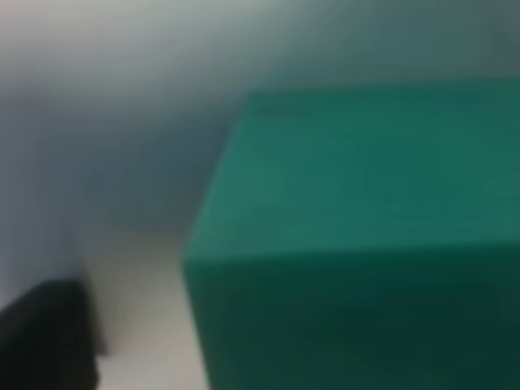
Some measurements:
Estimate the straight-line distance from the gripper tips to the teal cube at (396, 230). 1.6 inches
